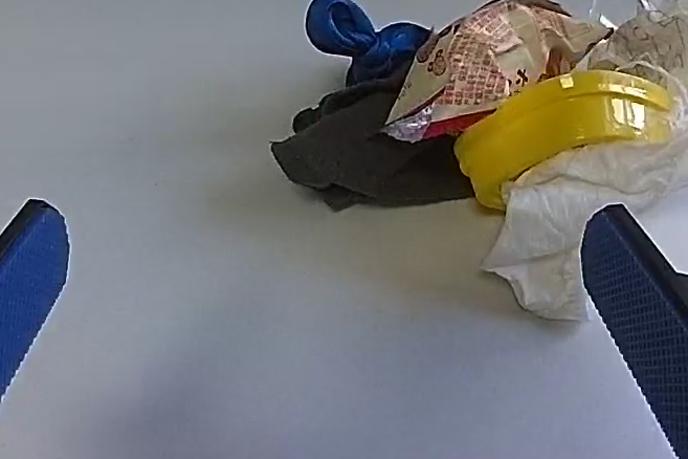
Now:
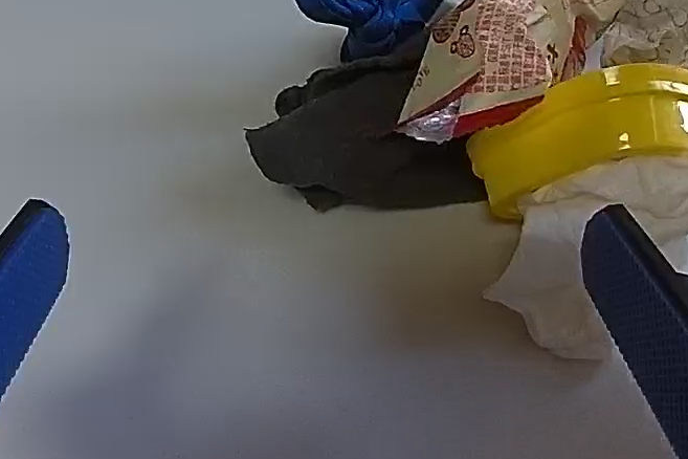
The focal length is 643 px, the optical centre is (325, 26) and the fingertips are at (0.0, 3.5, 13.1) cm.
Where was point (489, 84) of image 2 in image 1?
[456, 97]
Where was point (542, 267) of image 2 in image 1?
[526, 240]
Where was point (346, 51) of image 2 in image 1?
[350, 77]
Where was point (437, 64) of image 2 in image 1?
[416, 80]
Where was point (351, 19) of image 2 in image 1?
[355, 49]
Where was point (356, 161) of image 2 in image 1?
[364, 163]
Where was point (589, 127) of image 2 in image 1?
[551, 123]
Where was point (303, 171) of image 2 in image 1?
[321, 172]
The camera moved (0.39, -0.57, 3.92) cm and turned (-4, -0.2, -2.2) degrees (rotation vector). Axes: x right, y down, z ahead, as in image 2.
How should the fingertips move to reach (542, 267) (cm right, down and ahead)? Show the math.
Match in image 1: (526, 240)
Lens distortion: large, but it has little effect on this depth
With the camera's turn undone = (526, 240) rotated by (4, 0.2, 2.2) degrees = (517, 199)
Parallax in y = 199 − 267 = -68 px
Pixels from centre = 199 − 26 = 173 px
Depth = (focal length × move down − pixels from centre × move ahead) ÷ parallax = (643 × (-0.57) − 173 × 3.92) ÷ (-68) = (-366.51 − 678.16) ÷ (-68) = -1044.67 ÷ (-68) = 15.4 cm
Right of the camera ≈ 5.7 cm
Down from the camera ≈ 6.3 cm
Offset = (right, down, depth) − fingertips = (5.7, 6.3, 15.4) − (0.0, 3.5, 13.1) = (5.7, 2.8, 2.3) cm
Would closing now pinch that exact spot? no
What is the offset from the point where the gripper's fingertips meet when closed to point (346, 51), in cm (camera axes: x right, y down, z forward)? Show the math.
Match in image 1: (350, 77)
Lens distortion: small
With the camera's turn undone = (350, 77) rotated by (4, 0.2, 2.2) degrees = (351, 33)
Parallax in y = 33 − 51 = -18 px
Pixels from centre = 33 − 26 = 7 px
Depth = (focal length × move down − pixels from centre × move ahead) ÷ parallax = (643 × (-0.57) − 7 × 3.92) ÷ (-18) = (-366.51 − 27.44) ÷ (-18) = -393.95 ÷ (-18) = 21.9 cm
Right of the camera = (x − centre x) × depth ÷ focal length = (346 − 325) × 21.9 ÷ 643 = 0.7 cm
Down from the camera = (y − centre y) × depth ÷ focal length = (51 − 26) × 21.9 ÷ 643 = 0.9 cm
Offset = (right, down, depth) − fingertips = (0.7, 0.9, 21.9) − (0.0, 3.5, 13.1) = (0.7, -2.6, 8.8) cm
Would closing now pinch that exact spot? no
